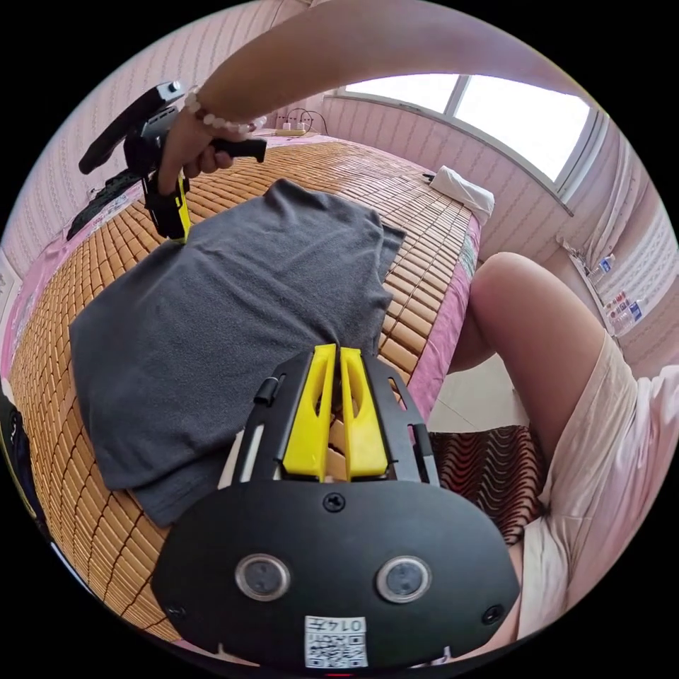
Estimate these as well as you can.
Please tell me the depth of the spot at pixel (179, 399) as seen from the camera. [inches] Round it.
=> roughly 6 inches
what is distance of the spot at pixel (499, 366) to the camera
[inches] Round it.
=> roughly 43 inches
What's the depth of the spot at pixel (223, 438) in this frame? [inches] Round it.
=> roughly 6 inches
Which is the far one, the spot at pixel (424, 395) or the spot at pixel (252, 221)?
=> the spot at pixel (252, 221)
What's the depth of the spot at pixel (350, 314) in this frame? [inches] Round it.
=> roughly 9 inches
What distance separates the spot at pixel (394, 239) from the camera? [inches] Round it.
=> roughly 13 inches
